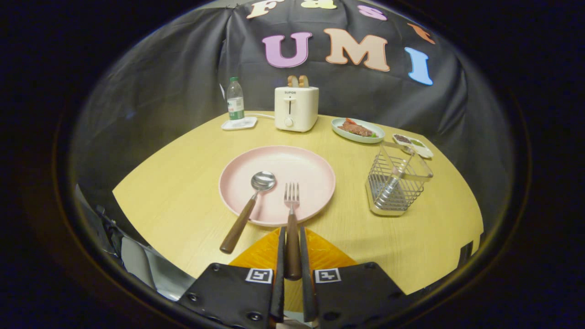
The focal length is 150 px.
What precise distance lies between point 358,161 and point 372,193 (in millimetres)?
156

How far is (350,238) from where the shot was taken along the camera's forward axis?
18.6cm

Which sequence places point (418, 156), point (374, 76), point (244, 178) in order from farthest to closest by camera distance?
point (374, 76) > point (244, 178) > point (418, 156)

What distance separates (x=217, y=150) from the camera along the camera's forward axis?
0.39 m

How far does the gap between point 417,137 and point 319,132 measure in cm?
59.7

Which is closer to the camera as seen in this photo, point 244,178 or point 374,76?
point 244,178

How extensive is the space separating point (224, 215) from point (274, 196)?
0.10 m

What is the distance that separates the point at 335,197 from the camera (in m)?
0.26

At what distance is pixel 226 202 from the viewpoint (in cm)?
20.5

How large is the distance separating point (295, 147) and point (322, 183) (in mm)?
122

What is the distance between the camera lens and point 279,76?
0.68 m

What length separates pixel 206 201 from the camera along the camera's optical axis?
0.776ft

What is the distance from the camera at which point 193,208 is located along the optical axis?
0.22 metres

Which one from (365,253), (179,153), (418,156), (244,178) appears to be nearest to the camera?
(365,253)

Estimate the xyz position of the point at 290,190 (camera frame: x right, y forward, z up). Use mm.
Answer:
(-8, 261, -40)

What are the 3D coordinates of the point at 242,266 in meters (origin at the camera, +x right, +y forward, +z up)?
(-0.035, 0.075, -0.072)

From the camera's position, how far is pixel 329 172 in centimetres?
27.5

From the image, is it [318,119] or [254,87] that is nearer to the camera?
[318,119]

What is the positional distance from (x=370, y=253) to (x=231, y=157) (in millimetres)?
376

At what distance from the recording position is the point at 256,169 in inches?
12.06

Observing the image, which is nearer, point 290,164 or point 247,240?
point 247,240

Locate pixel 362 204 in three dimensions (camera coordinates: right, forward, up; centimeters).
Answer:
(12.1, 24.4, -6.8)

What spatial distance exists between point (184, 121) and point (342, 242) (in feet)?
3.41
